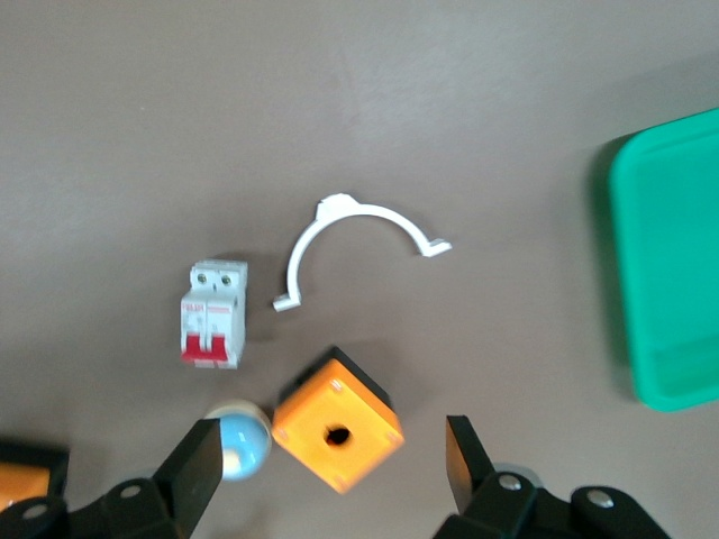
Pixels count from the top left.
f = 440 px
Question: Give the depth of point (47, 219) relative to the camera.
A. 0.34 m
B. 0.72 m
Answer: A

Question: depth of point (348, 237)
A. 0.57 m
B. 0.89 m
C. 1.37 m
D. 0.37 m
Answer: D

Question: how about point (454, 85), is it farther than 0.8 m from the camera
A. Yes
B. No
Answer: B

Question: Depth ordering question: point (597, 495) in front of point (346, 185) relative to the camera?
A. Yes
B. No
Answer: A

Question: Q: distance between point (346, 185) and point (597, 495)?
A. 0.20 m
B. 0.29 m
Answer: B

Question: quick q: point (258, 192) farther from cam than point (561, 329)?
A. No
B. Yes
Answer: A

